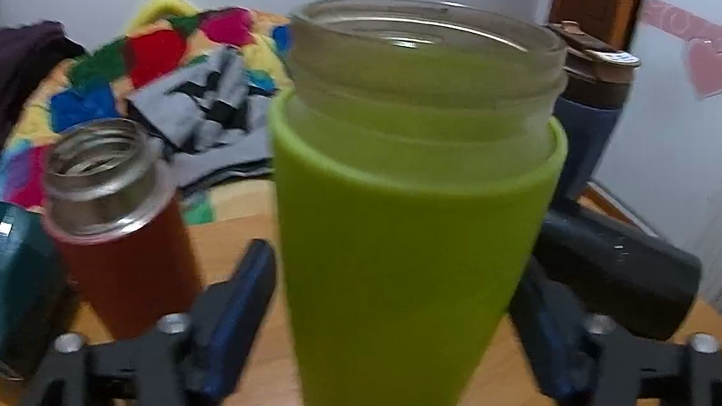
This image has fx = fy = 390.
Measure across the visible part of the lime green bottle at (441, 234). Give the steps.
Physical size ≈ 4.9 cm
Edges: (280, 236), (537, 233)
Apparent size = √((537 - 280)² + (236 - 233)²) = 257 px
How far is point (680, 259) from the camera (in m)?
0.187
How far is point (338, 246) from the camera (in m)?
0.063
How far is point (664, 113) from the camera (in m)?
1.149
